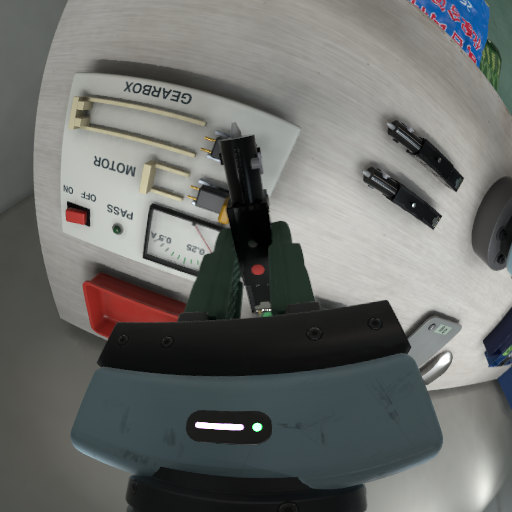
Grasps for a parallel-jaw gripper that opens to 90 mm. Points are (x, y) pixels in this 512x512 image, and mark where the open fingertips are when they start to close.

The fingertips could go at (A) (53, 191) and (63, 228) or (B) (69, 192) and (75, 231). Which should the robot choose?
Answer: B

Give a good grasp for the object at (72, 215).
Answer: [[78, 200], [78, 228]]

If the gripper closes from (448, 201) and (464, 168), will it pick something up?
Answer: No

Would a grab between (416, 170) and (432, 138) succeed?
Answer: Yes

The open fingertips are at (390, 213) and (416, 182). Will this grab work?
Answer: Yes

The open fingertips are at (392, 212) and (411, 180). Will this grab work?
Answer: Yes

